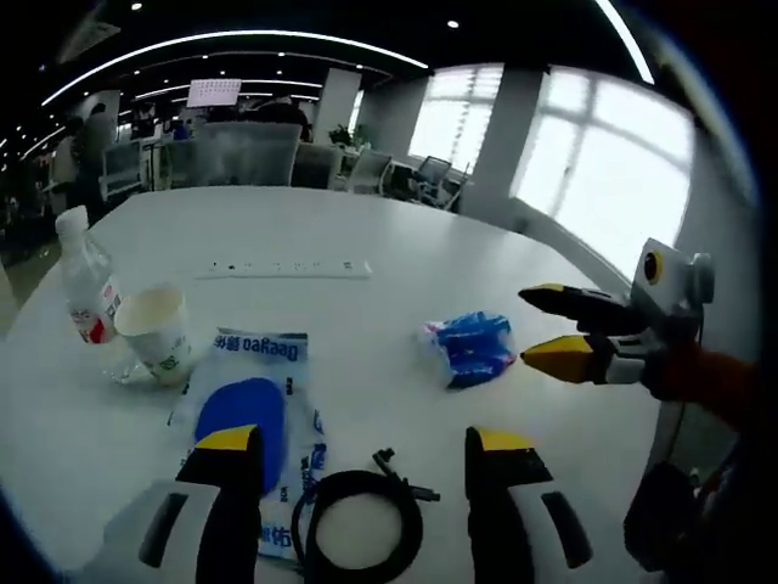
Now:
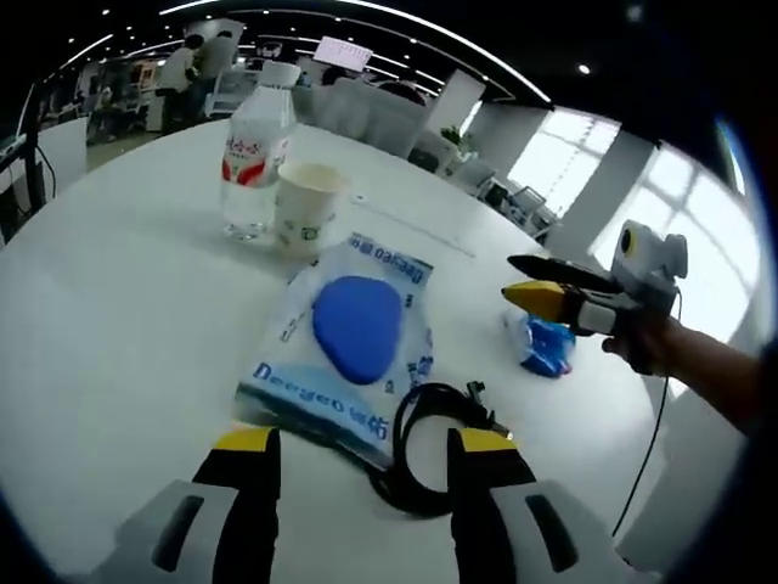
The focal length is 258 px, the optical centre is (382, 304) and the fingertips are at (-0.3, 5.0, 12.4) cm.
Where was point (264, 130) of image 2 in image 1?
[86, 292]
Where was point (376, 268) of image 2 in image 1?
[247, 364]
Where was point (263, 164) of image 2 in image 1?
[100, 322]
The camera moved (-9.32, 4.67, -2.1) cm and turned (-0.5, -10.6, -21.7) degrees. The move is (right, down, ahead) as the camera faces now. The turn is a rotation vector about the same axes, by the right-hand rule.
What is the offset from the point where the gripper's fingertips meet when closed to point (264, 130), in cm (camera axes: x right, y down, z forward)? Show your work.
In image 1: (86, 292)
Lens distortion: too large to triangulate
Depth ≈ 16.3 cm
Right of the camera ≈ -9.9 cm
Down from the camera ≈ -14.6 cm
From the fingertips = (right, down, depth) − fingertips = (-9.9, -14.6, 16.3) − (-0.3, 5.0, 12.4) = (-9.6, -19.6, 3.9) cm
Between the fingers? no
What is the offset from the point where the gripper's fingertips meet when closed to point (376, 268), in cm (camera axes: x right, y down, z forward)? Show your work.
In image 1: (247, 364)
Lens distortion: too large to triangulate
Depth ≈ 25.9 cm
Right of the camera = (x − centre x) × depth / focal length = (376 − 382) × 25.9 / 258 = -0.6 cm
Down from the camera = (y − centre y) × depth / focal length = (268 − 304) × 25.9 / 258 = -3.6 cm
From the fingertips = (right, down, depth) − fingertips = (-0.6, -3.6, 25.9) − (-0.3, 5.0, 12.4) = (-0.3, -8.6, 13.5) cm
Between the fingers? no
